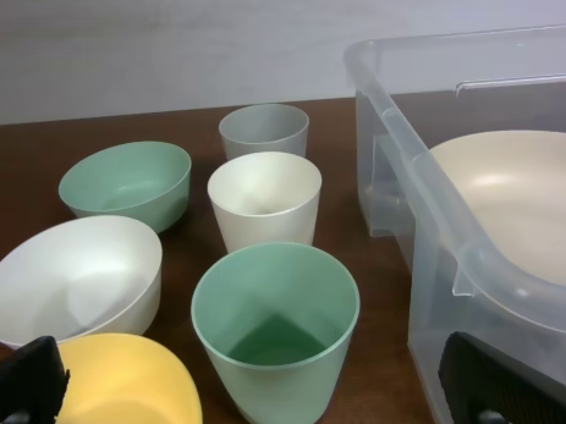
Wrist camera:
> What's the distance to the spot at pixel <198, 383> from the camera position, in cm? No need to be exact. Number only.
24
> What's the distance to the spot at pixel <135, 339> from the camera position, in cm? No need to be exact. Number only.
21
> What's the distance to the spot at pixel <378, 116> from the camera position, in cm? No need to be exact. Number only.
22
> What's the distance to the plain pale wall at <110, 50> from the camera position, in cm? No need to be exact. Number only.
54
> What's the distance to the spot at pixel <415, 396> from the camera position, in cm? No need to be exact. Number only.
23
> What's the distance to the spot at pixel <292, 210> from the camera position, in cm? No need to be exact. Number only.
24
